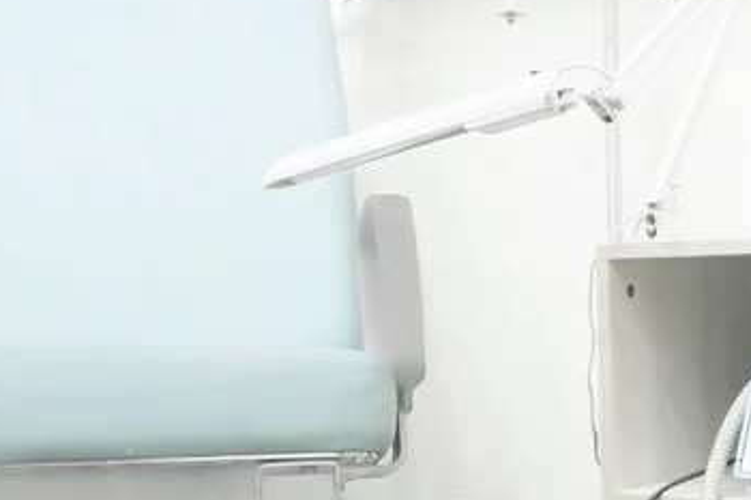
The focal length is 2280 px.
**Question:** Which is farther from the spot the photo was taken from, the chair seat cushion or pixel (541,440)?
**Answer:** pixel (541,440)

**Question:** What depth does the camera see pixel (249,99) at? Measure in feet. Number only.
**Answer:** 9.0

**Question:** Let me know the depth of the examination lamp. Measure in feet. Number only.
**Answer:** 7.0

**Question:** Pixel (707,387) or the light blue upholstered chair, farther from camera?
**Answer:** pixel (707,387)

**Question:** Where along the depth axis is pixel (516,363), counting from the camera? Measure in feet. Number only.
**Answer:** 11.0

